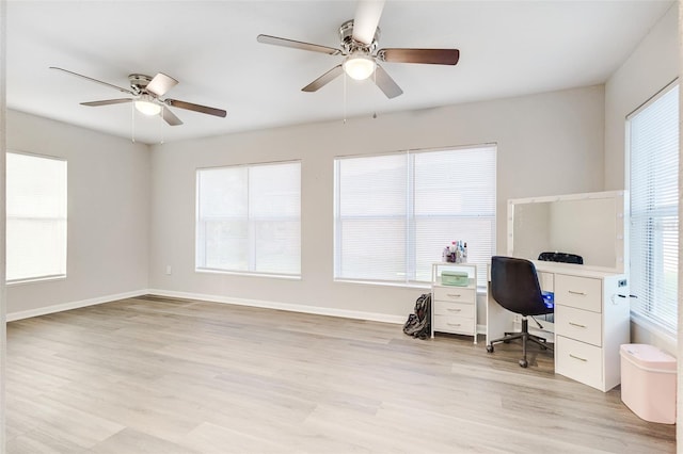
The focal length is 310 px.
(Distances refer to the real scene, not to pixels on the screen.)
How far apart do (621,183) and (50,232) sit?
681cm

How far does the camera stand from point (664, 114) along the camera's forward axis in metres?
2.27

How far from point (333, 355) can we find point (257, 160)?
10.3ft

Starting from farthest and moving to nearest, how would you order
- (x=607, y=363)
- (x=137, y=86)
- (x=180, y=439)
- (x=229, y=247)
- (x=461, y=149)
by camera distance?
(x=229, y=247) → (x=461, y=149) → (x=137, y=86) → (x=607, y=363) → (x=180, y=439)

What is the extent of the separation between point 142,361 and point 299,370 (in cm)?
143

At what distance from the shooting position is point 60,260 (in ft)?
14.7

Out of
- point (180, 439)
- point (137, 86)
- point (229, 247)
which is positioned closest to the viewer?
point (180, 439)

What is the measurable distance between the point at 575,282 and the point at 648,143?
1262 millimetres

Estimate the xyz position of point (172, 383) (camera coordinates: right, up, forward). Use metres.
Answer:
(-1.31, -1.21, 2.42)

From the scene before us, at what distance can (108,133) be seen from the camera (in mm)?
4895

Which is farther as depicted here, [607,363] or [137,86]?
[137,86]

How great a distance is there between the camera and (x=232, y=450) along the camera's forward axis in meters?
1.69

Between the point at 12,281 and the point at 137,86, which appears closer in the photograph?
the point at 137,86

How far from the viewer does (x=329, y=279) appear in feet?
14.1

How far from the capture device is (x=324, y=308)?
433 centimetres

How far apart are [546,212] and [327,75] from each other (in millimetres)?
2525

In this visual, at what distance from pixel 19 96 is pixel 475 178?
206 inches

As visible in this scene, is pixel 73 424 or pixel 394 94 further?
pixel 394 94

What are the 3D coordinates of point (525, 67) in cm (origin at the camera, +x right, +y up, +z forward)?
(166, 144, 282)

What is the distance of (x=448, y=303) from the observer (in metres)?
3.43

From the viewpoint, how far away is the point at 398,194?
4027 mm

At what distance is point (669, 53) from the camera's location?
2.07m

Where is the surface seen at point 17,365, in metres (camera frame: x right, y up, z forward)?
(-2.80, -1.19, 2.70)
